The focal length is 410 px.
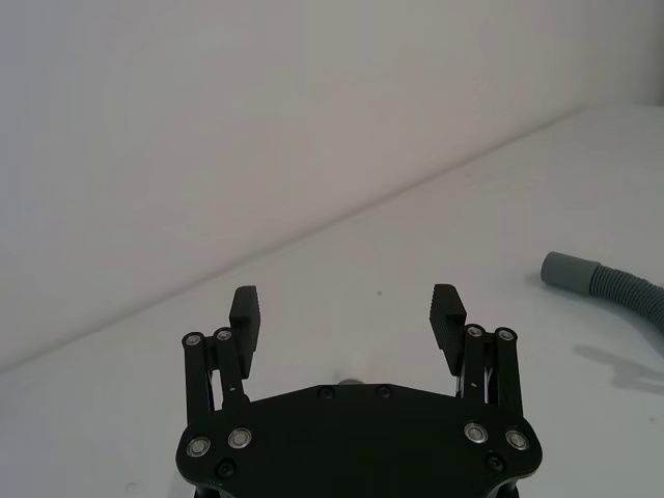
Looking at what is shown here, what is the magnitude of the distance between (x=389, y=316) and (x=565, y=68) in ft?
1.861

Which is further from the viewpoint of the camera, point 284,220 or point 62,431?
point 284,220

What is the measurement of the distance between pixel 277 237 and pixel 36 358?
0.975ft

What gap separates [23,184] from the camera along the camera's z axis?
37.2 centimetres

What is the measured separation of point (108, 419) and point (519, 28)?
0.705m

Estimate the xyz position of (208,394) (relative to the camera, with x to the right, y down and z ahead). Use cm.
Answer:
(-4.0, 4.8, 12.9)

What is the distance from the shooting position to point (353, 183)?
57.0 centimetres

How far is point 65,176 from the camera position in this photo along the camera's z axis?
0.385 m

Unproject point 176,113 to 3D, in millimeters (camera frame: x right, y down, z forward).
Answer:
(-158, -130, 410)

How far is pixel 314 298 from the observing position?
17.30 inches

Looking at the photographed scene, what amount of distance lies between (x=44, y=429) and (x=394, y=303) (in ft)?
1.117

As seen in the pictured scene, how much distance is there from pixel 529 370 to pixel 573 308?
0.254ft

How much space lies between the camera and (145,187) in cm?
42.1

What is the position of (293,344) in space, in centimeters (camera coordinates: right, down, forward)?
(-3.8, 9.5, 38.2)

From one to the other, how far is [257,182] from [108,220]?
0.541ft

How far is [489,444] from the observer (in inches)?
3.90

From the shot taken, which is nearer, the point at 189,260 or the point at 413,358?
the point at 413,358

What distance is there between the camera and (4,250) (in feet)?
1.274

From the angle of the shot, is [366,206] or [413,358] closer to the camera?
[413,358]

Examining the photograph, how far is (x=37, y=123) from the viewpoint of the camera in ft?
1.171

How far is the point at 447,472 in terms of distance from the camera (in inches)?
3.65
